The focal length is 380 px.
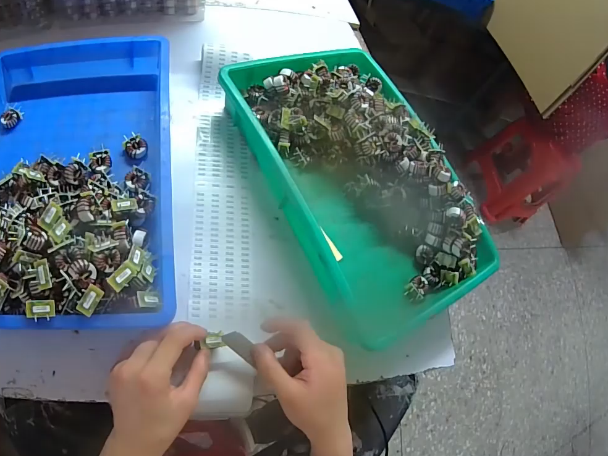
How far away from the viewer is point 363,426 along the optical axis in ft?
1.723

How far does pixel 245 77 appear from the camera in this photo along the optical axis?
0.463 metres

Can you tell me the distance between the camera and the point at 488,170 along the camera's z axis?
1.672 m

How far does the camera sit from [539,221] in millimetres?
1869

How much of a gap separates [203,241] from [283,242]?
9.0cm

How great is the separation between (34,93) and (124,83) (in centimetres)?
14.2

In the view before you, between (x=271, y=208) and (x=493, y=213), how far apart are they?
5.250ft

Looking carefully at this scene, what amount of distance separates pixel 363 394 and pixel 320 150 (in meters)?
0.373

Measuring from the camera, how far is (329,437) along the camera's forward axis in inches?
12.35

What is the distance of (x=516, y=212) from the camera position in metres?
1.739

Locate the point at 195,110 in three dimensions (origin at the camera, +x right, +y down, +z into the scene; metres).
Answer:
(-0.136, -0.157, 0.470)

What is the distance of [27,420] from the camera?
1.186ft

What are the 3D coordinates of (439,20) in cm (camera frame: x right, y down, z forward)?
(64.2, -89.2, 141.4)

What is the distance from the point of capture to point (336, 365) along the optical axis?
0.333 m

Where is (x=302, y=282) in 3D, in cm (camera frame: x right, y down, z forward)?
(-0.1, 5.9, 41.6)

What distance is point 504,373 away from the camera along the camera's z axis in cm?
138.0

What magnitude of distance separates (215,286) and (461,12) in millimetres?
1074

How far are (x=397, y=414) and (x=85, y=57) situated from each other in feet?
2.326
